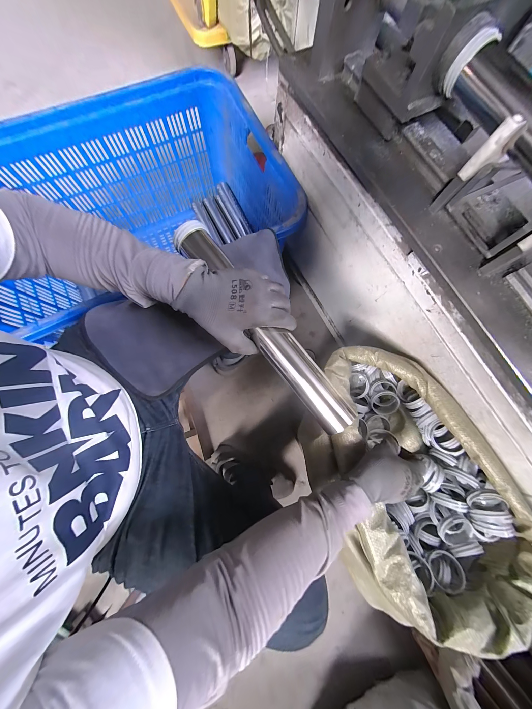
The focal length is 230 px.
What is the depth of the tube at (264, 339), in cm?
34.3
